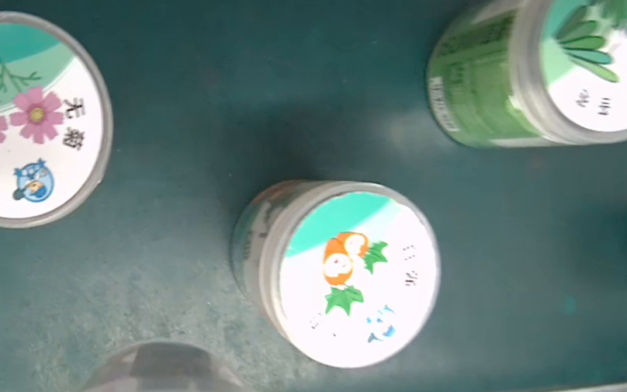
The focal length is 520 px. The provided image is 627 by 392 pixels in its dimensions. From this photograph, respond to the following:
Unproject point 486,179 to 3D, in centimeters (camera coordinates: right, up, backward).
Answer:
(10.4, 0.7, -38.2)

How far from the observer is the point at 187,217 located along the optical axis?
12.31 inches

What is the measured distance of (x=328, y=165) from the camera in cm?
34.3

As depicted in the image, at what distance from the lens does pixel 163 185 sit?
0.306 metres

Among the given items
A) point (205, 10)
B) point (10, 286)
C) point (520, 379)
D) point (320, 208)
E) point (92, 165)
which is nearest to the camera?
point (92, 165)

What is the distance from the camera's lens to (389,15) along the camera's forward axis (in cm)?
35.3

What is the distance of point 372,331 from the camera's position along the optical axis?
26.1cm

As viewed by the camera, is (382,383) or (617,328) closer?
(382,383)

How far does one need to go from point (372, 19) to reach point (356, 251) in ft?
0.502

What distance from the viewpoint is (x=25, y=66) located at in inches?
7.87

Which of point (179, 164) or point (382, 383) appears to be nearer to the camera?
point (179, 164)

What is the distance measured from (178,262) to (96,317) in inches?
2.36

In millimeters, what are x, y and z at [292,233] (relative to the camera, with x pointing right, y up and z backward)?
(-11, -16, -246)

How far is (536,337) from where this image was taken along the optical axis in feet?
1.325

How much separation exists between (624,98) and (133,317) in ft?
0.887

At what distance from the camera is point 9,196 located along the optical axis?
7.79 inches

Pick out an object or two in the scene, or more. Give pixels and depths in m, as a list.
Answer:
- flower-lid jar (8, 118): 0.198 m

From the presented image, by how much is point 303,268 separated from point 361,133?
0.413 ft
